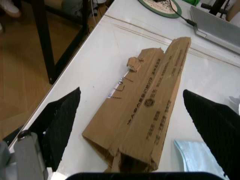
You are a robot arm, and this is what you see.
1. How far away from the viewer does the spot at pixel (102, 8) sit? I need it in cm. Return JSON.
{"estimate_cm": 200.2}
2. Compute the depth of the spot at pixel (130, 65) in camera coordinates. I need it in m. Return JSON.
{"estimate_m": 0.244}
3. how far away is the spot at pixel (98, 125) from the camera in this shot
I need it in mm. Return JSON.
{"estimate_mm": 181}
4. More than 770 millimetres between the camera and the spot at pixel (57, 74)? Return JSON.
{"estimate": true}
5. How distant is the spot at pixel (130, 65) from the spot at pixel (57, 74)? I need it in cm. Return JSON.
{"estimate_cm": 105.0}
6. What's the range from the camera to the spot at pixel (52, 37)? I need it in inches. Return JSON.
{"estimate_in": 55.4}
